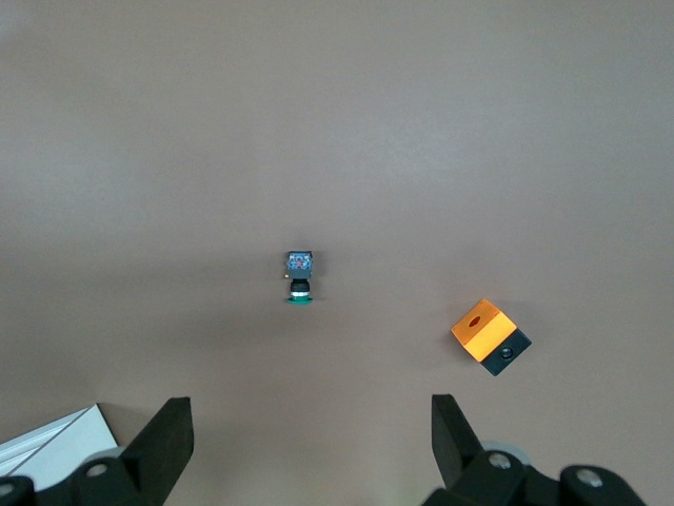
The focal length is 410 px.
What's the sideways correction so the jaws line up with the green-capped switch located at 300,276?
Left by 1.7 in

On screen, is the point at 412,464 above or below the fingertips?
Below

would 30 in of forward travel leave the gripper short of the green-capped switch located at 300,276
Nope

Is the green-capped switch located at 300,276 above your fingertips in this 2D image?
Yep

